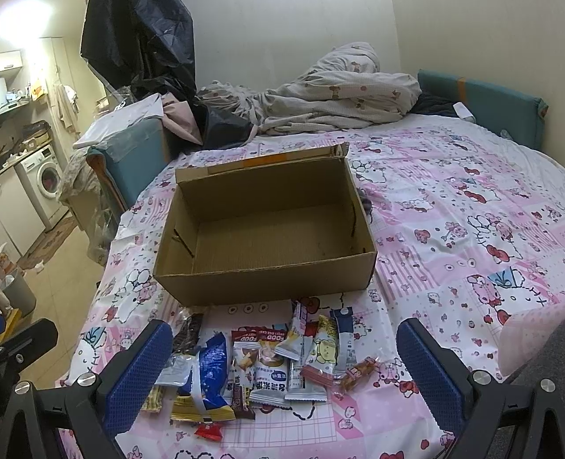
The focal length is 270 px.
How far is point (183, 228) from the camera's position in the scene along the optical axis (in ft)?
1.420

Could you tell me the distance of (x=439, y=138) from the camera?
2.670ft

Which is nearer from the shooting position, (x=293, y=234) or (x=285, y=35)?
(x=293, y=234)

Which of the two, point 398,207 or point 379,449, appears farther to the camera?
point 398,207

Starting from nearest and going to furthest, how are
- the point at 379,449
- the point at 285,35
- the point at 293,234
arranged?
the point at 379,449, the point at 293,234, the point at 285,35

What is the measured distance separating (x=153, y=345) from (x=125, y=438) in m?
0.264

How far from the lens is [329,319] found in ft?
1.052

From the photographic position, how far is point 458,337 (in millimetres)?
264

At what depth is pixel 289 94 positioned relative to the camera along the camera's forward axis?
3.819 ft

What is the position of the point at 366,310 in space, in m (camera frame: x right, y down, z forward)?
(0.112, 0.106, 0.338)

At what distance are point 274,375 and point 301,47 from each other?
178.5 cm

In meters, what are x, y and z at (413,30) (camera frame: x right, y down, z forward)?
(0.826, -1.287, 1.242)

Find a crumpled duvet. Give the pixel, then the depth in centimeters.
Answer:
(331, 91), 103.2 centimeters

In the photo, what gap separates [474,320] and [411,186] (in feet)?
1.158

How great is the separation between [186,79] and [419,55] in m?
1.384

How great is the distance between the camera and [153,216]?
65.0 cm

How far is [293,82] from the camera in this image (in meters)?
1.233

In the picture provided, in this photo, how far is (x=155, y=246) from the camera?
53.7 centimetres
